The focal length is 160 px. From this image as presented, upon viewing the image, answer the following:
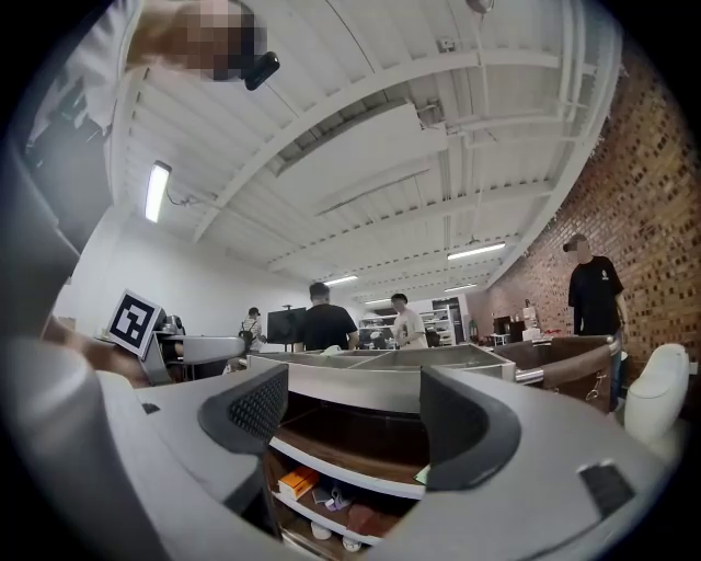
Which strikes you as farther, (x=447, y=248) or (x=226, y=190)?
(x=447, y=248)

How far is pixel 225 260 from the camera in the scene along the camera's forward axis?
9.851 ft

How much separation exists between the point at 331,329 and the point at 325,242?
216.9 centimetres

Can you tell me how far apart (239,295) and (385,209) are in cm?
337.2

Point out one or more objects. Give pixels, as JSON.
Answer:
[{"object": "orange box", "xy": [297, 483]}]

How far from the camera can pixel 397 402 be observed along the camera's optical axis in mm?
261

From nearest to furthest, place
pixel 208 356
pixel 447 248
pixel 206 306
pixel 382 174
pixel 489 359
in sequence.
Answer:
pixel 208 356, pixel 489 359, pixel 382 174, pixel 206 306, pixel 447 248

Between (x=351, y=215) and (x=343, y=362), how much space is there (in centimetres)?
234.1

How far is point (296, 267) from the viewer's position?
13.759 feet

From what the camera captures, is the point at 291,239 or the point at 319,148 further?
the point at 291,239

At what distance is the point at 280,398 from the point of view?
7.6 cm

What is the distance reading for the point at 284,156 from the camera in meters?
1.46

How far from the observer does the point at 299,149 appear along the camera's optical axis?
4.647 ft

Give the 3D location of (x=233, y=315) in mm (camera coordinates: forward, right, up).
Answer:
(2983, -2498, -700)

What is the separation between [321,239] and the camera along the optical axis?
3.10m

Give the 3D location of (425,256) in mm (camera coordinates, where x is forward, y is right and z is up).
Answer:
(3986, 1825, 624)

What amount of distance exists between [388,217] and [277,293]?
10.575 ft

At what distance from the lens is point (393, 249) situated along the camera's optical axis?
3.71 metres
